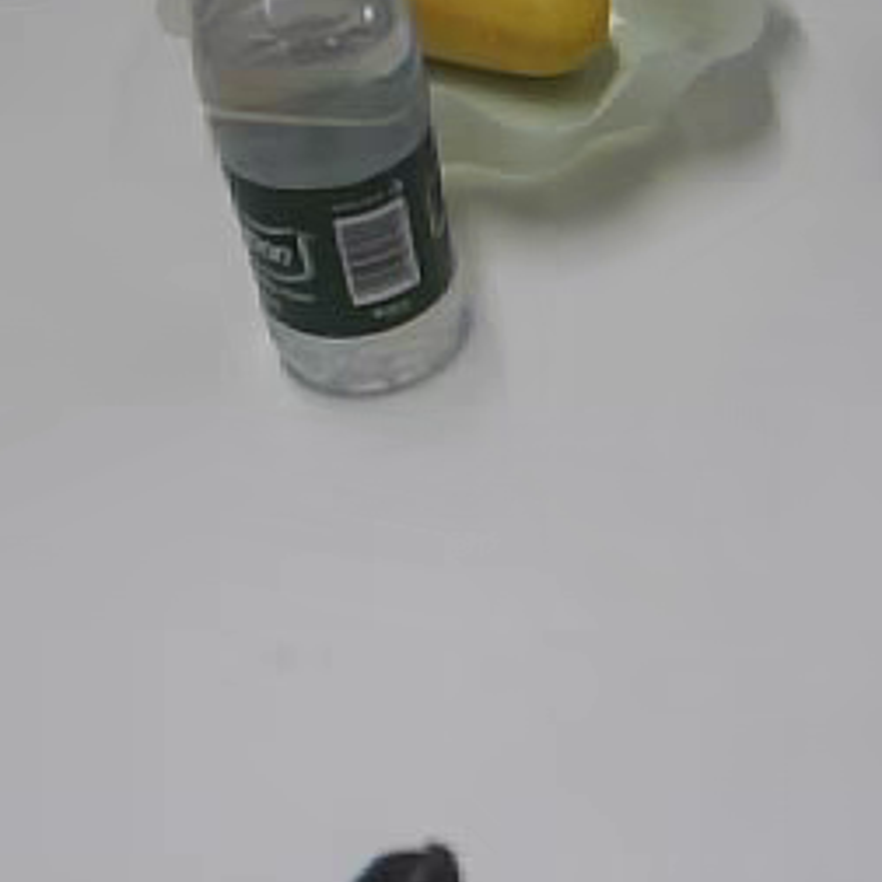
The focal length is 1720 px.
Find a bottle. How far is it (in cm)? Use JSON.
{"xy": [306, 47], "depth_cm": 41.9}
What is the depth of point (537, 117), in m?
0.600
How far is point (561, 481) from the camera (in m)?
0.483
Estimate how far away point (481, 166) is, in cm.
56.8
